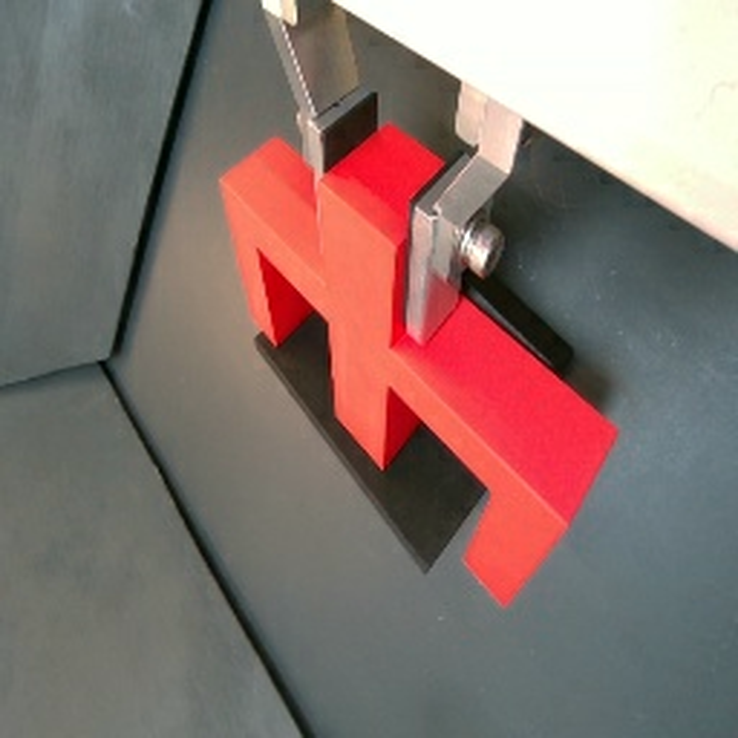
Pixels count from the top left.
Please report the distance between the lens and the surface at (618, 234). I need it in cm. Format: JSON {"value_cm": 17.4}
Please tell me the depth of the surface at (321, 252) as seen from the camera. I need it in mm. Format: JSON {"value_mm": 162}
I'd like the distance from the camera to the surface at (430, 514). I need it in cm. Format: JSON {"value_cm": 19.6}
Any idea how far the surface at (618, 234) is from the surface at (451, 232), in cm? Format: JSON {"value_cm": 10.2}
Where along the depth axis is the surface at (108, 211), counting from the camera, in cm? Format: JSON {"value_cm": 31.8}
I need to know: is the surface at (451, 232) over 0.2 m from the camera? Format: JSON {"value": false}
